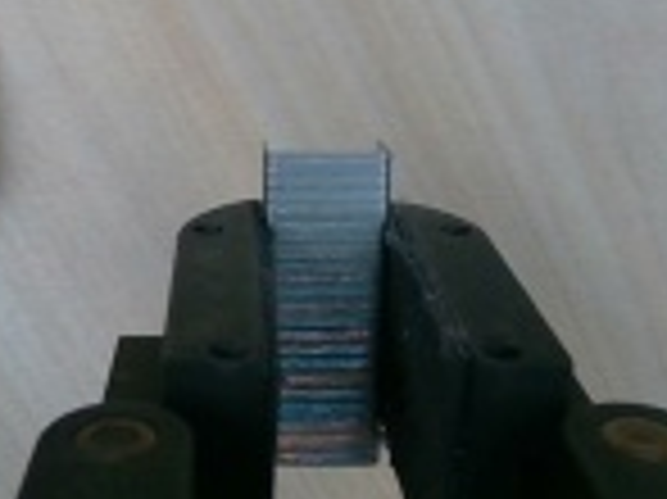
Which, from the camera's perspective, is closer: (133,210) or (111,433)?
(111,433)

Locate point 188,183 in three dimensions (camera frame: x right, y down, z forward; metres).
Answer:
(-0.022, -0.010, 0.148)

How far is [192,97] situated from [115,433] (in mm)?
83

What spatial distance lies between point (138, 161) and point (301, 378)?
2.30 inches

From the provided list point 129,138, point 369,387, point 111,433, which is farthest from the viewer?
point 129,138

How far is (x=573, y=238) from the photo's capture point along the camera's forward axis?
0.153 meters

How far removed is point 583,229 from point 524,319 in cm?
7.5

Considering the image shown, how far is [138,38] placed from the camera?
14.3 cm

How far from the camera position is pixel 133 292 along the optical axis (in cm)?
15.0

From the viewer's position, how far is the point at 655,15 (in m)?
0.148

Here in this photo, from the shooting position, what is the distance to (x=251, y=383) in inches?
2.94

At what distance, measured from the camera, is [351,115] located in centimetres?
14.8

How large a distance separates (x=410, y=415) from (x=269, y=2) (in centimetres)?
7.6

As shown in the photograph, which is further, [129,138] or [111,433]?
[129,138]

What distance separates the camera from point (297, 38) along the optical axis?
0.476ft

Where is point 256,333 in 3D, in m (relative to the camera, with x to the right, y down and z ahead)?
(-0.006, 0.007, 0.078)

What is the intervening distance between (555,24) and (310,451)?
7.7cm

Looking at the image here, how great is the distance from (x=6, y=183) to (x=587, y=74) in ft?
0.290

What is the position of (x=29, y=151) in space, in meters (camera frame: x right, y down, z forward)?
(-0.046, -0.015, 0.145)

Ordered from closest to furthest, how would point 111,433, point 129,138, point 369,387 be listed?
1. point 111,433
2. point 369,387
3. point 129,138

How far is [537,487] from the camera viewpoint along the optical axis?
0.257 feet

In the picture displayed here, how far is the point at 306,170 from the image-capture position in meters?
0.100
